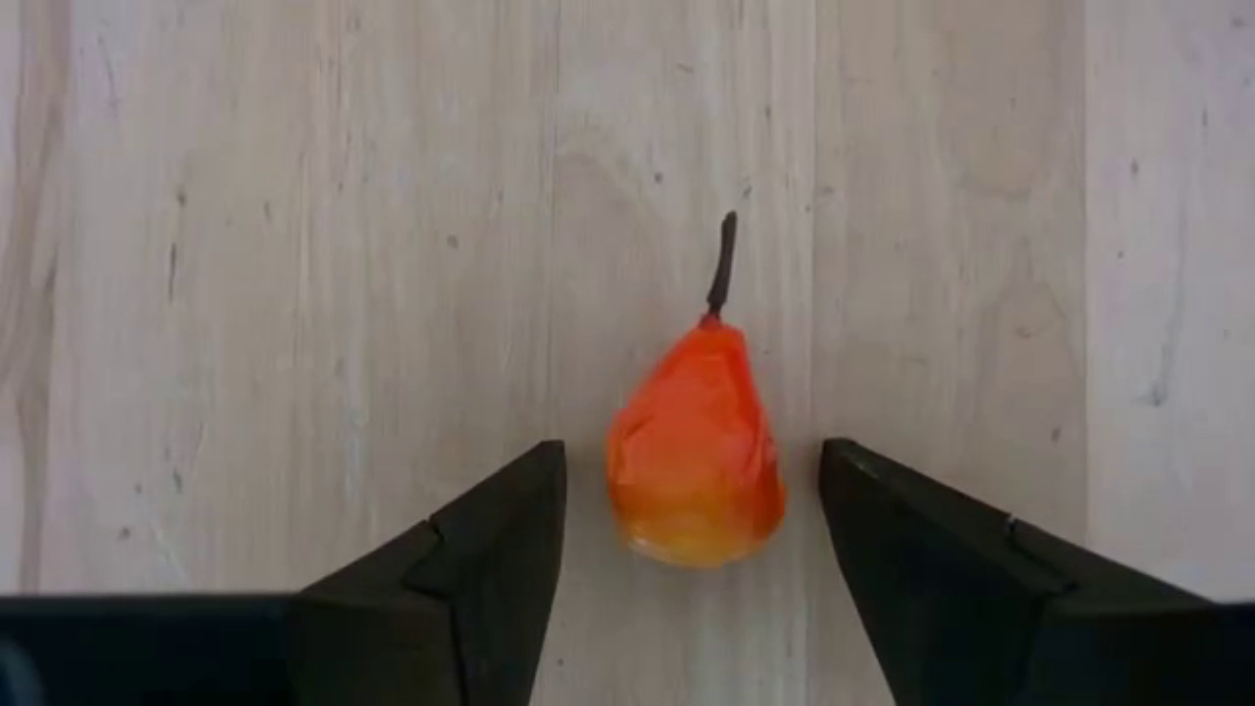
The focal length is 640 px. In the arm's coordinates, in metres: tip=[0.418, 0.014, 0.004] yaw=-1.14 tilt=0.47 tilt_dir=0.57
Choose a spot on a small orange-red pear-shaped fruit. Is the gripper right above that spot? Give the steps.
Small orange-red pear-shaped fruit: pixel (691, 450)
Going straight down, the gripper lands at: (691, 462)
Offset right in the image ≈ 0.000 m
Offset up in the image ≈ 0.002 m
Image right, in the arm's axes = (cos(yaw), sin(yaw)) = (cos(-1.14), sin(-1.14)) = (0.418, -0.909)
Image up, in the arm's axes = (-sin(yaw), cos(yaw)) = (0.909, 0.418)
Move = offset right * image right + offset up * image up = 0.000 * (0.418, -0.909) + 0.002 * (0.909, 0.418) = (0.002, 0.001) m
Target = tip + move = (0.418, 0.014) + (0.002, 0.001) = (0.420, 0.015) m
Distance to move = sqrt(0.002^2 + 0.001^2) = 0.002 m
Lined up (within 0.02 m)? 0.002 < 0.02, so yes
